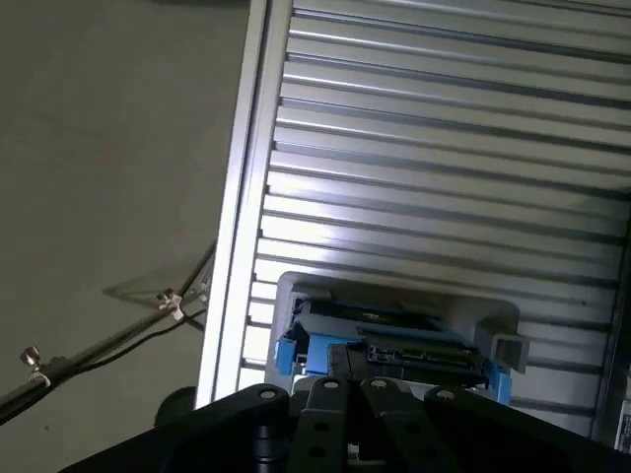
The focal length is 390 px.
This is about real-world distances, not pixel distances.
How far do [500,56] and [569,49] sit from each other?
61 mm

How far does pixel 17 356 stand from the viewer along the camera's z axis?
3.864 ft

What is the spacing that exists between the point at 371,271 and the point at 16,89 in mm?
1342

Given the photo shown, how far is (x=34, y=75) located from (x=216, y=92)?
555 millimetres

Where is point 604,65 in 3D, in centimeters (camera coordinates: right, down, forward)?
(25.5, -15.4, 33.9)

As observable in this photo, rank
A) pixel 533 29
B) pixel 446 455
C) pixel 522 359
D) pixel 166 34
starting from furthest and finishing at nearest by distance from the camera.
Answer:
pixel 166 34, pixel 533 29, pixel 522 359, pixel 446 455

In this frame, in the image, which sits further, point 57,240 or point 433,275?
point 57,240

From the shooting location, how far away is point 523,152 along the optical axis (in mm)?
343

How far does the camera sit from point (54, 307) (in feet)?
3.836

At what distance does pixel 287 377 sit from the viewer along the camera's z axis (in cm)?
33.5

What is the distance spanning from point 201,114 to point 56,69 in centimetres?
46.1

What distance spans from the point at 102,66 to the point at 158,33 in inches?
7.75

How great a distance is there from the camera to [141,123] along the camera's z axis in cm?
115.9

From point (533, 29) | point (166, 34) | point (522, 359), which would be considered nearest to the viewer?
point (522, 359)

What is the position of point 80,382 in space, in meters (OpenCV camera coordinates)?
(-0.753, 0.458, 1.214)

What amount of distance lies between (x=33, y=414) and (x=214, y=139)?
3.436ft

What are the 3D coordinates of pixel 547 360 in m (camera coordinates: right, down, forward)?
(0.211, 0.111, 0.350)

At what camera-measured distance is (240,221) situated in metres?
0.354

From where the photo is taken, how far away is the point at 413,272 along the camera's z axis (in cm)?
34.9

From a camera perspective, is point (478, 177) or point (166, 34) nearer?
point (478, 177)

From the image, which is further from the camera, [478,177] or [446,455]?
[478,177]

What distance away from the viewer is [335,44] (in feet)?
1.129

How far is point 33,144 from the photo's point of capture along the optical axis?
1157 millimetres
